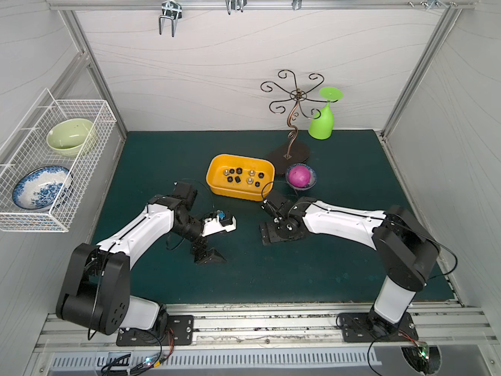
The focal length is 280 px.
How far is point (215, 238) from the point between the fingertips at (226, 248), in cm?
9.9
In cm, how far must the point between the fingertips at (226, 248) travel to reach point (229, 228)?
11.0
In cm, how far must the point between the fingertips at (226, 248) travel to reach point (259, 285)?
15.6
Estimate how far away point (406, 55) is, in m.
0.978
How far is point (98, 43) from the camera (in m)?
0.939
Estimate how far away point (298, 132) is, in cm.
104.5
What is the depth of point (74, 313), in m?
0.431
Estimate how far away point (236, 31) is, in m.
0.905
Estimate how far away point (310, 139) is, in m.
1.003
